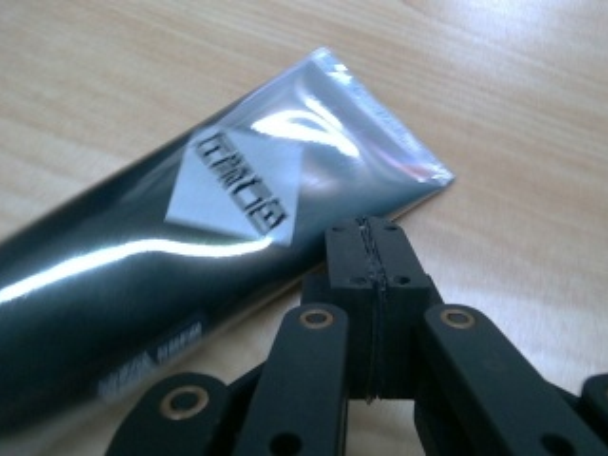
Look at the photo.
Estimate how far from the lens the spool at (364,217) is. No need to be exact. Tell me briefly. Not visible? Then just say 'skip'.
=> skip
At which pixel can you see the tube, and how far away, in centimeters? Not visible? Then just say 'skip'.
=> (160,257), 10 cm
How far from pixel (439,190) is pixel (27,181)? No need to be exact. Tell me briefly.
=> The direct distance between pixel (27,181) and pixel (439,190) works out to 13 cm.
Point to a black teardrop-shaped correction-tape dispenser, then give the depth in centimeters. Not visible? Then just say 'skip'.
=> skip
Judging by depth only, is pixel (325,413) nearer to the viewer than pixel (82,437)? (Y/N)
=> Y
